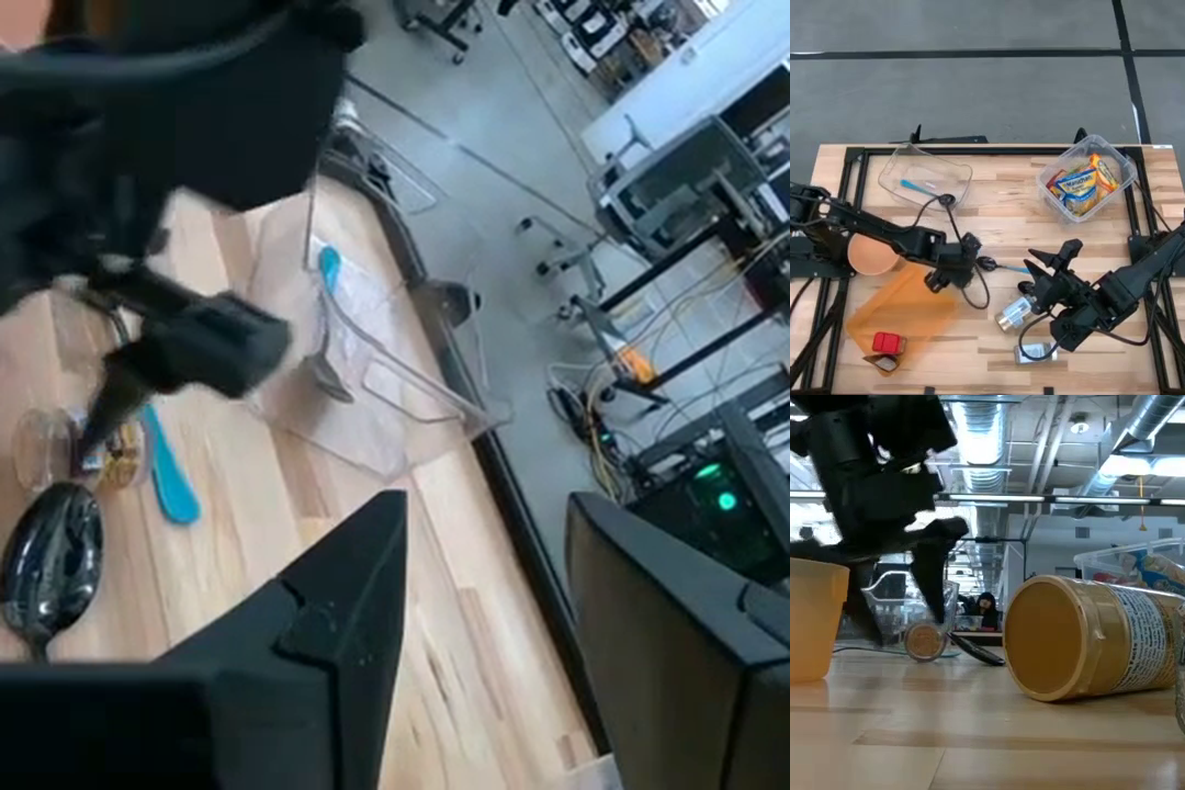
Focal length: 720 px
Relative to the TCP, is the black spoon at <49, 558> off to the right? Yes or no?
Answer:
No
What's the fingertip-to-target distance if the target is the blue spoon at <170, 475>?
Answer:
The gap is 319mm.
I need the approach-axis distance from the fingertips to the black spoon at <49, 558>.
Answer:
Approximately 164mm.
